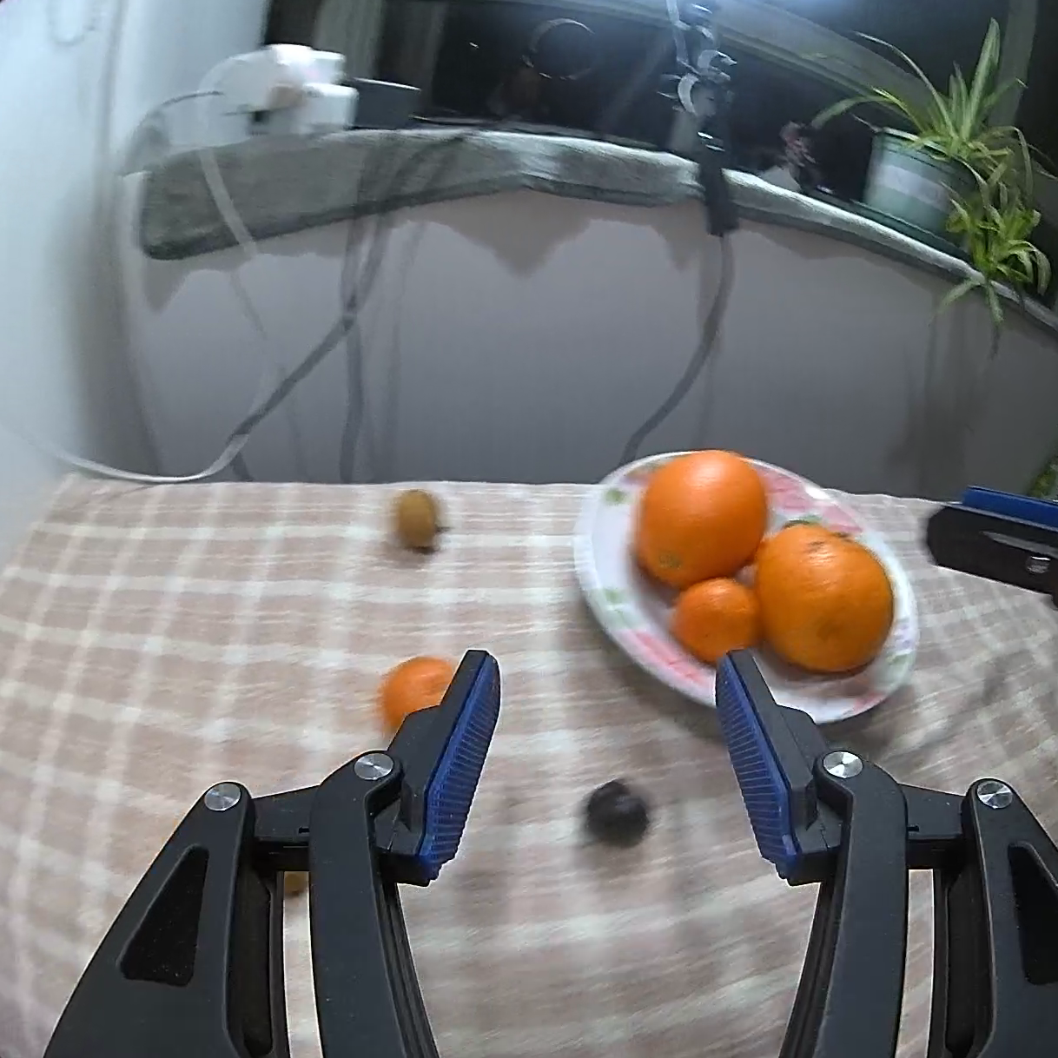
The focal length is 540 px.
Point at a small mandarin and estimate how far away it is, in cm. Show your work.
Pixel: (716, 617)
Endpoints: (675, 639), (755, 597)
Size in the image = sqrt((755 - 675)^2 + (639 - 597)^2) = 90 px
Physical size ≈ 3.9 cm
Distance from the camera = focal length * physical size / size in the image = 540 * 3.9 / 90 = 23.4 cm
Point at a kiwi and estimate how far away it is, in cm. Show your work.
Pixel: (419, 519)
Endpoints: (418, 489), (418, 552)
Size in the image = 552 - 489 = 63 px
Physical size ≈ 3.1 cm
Distance from the camera = focal length * physical size / size in the image = 540 * 3.1 / 63 = 26.6 cm
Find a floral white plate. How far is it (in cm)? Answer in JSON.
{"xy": [618, 634], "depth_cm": 20.7}
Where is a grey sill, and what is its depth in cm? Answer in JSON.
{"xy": [445, 174], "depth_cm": 29.7}
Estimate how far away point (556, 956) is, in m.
0.136
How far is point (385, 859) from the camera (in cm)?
6.1
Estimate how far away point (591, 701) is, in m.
0.220
